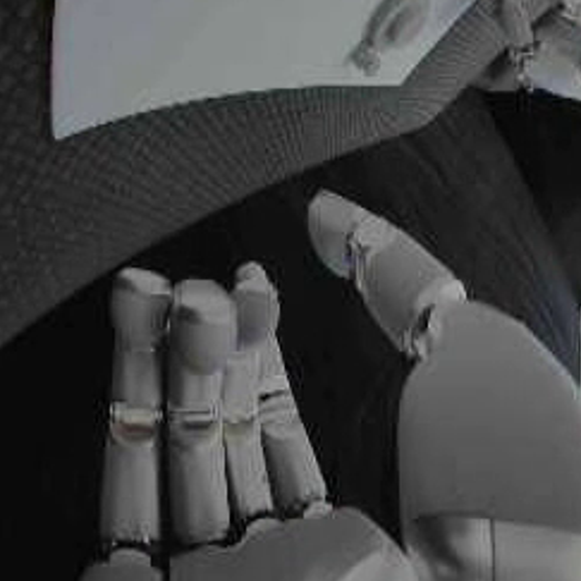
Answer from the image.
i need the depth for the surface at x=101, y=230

210 mm

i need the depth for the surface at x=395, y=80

366 mm

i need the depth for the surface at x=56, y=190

152 mm

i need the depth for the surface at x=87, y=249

213 mm

